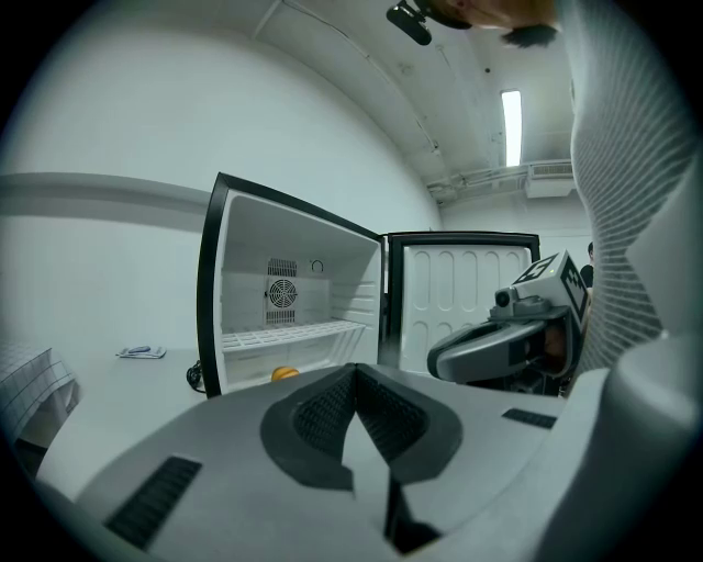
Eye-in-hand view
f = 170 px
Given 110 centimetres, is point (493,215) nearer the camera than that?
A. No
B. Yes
A.
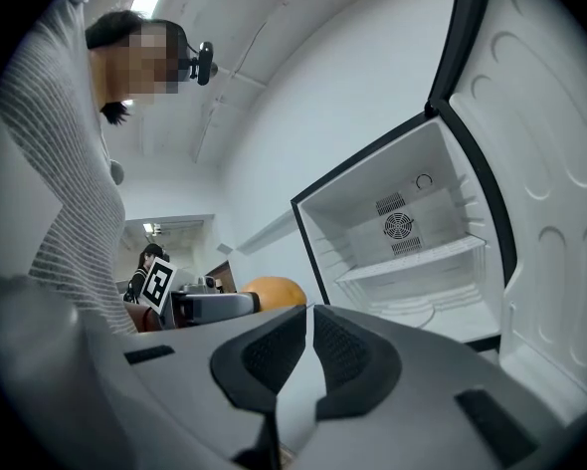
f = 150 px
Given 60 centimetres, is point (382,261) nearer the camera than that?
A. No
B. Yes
B.
